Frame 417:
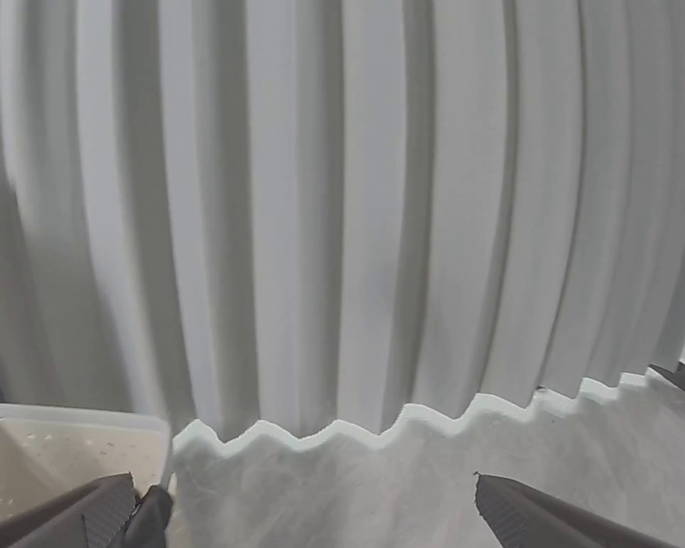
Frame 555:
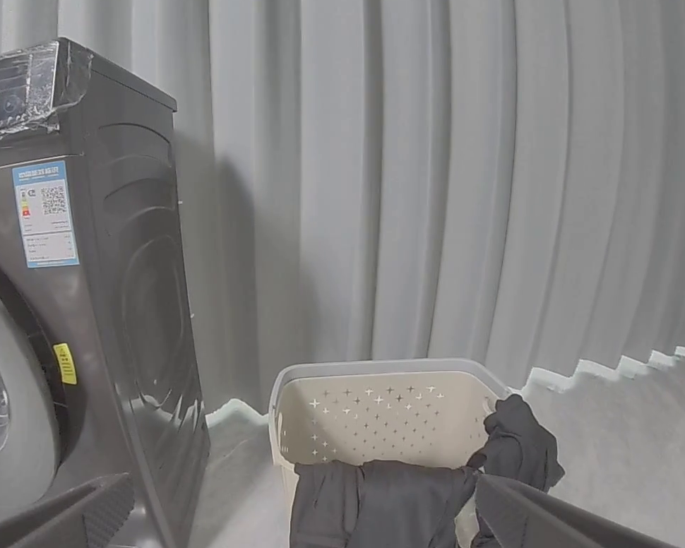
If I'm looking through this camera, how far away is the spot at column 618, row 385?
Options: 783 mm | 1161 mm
1161 mm
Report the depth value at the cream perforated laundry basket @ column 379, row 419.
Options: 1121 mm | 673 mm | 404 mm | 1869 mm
673 mm
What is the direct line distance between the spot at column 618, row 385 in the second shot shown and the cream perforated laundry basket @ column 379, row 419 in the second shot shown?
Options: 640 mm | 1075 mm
1075 mm
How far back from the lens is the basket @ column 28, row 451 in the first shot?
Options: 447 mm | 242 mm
447 mm
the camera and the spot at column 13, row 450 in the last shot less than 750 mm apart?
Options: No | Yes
Yes
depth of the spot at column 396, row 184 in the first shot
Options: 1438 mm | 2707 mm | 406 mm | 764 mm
764 mm
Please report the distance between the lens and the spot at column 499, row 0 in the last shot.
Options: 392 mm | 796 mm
796 mm
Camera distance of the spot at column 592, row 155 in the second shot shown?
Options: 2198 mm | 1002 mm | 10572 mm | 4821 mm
1002 mm
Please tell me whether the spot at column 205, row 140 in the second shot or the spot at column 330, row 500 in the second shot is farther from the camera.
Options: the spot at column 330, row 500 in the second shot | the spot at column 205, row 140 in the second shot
the spot at column 205, row 140 in the second shot
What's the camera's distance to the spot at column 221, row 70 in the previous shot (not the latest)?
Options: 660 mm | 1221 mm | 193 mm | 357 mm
660 mm
